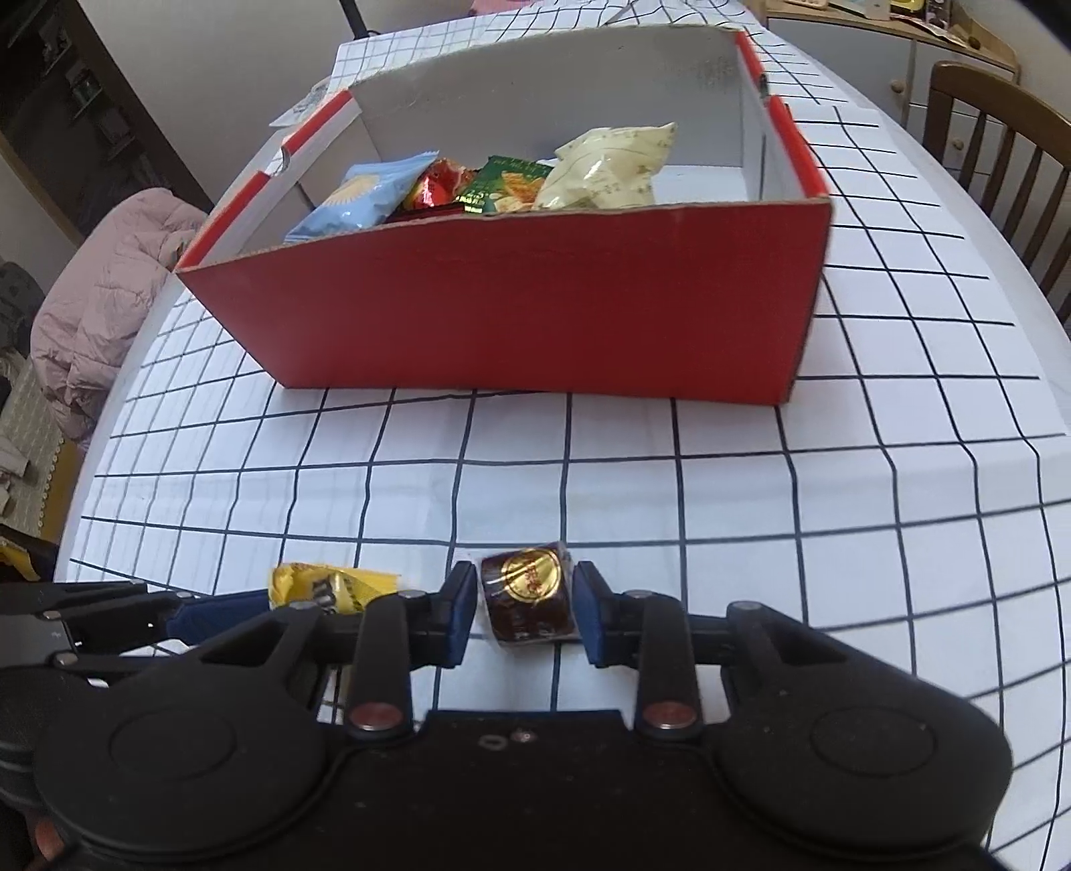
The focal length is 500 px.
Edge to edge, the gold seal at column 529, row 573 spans 0.7 inches.
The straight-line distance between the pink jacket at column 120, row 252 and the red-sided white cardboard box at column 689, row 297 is 45.6 inches.
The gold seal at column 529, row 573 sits 5.7 inches from the camera.
